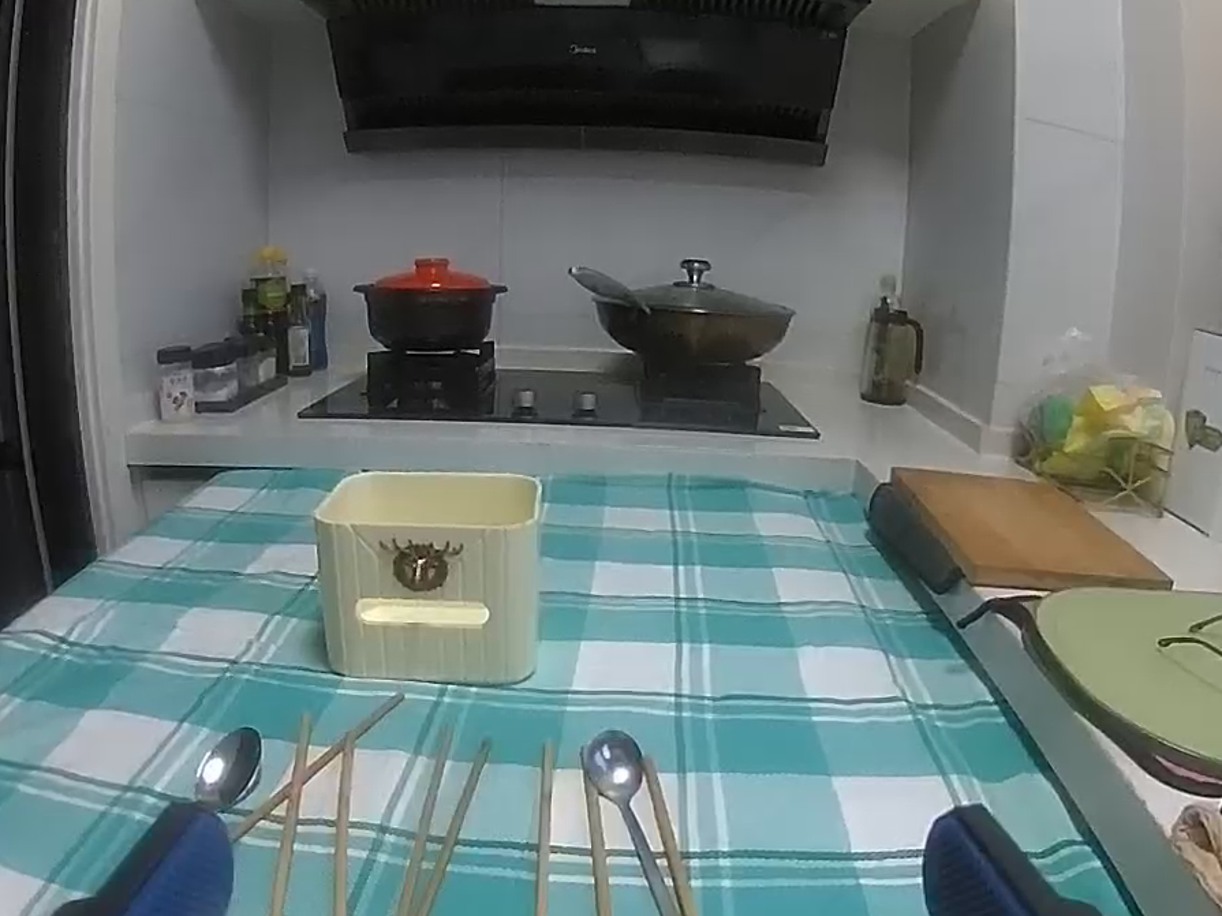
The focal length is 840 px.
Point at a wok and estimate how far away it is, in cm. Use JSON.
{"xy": [691, 320], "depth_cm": 117.7}
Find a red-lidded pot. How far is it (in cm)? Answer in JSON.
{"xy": [425, 307], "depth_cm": 125.1}
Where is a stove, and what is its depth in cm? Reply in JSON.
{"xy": [463, 381], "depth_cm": 130.9}
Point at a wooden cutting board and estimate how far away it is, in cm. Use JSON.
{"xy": [1009, 530], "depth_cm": 73.4}
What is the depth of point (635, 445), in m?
1.072
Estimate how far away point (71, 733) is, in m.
0.513
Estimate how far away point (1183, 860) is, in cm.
31.9
